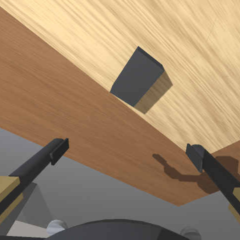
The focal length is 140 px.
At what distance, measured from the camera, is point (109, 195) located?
207.3 centimetres

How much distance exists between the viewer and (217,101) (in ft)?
0.783

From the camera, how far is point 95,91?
25.8 centimetres

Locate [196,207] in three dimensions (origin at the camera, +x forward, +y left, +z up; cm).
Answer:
(201.4, -111.3, -127.4)

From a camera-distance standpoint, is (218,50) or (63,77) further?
(63,77)

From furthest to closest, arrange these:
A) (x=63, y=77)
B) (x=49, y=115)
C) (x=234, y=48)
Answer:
(x=49, y=115) → (x=63, y=77) → (x=234, y=48)

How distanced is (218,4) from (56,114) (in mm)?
311

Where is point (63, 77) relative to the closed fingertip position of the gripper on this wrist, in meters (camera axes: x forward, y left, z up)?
(0.124, 0.104, 0.095)

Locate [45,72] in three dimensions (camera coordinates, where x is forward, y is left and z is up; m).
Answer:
(0.248, 0.127, 0.080)

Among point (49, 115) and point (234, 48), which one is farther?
point (49, 115)

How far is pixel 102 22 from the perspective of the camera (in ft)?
0.631

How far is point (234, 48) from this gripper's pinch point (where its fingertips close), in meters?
0.204

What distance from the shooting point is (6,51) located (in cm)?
23.4

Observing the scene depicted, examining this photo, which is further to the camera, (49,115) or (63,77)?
(49,115)

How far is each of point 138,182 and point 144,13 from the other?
0.410m

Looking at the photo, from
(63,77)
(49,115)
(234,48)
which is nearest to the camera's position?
(234,48)

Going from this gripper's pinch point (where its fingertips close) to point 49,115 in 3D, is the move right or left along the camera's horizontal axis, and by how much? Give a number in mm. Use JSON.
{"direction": "left", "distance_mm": 154}

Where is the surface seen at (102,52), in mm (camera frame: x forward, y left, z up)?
(216, 27, 101)

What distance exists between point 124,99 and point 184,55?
4.28 inches

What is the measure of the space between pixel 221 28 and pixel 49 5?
22.5cm

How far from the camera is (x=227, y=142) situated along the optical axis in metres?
0.290

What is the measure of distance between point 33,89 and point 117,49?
0.573ft

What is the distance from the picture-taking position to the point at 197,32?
18.4cm

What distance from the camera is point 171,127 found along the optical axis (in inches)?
11.20

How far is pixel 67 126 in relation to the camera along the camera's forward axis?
32.0cm

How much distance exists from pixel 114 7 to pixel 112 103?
0.467 ft
